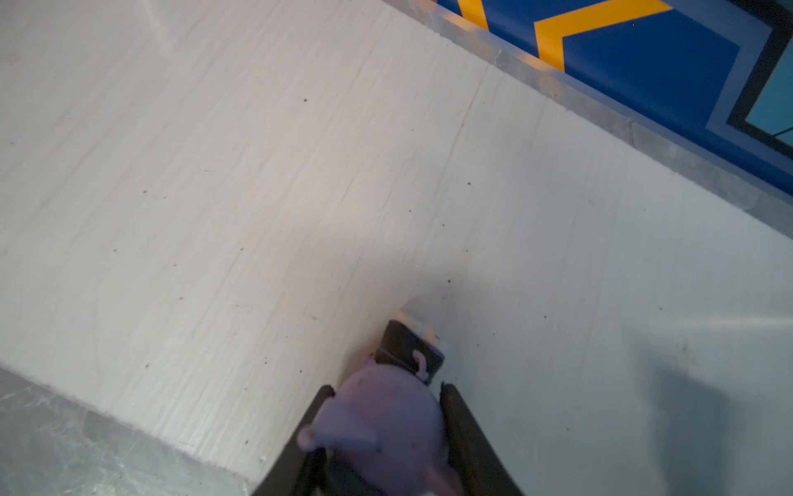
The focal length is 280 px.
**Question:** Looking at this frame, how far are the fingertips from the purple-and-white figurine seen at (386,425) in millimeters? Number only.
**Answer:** 22

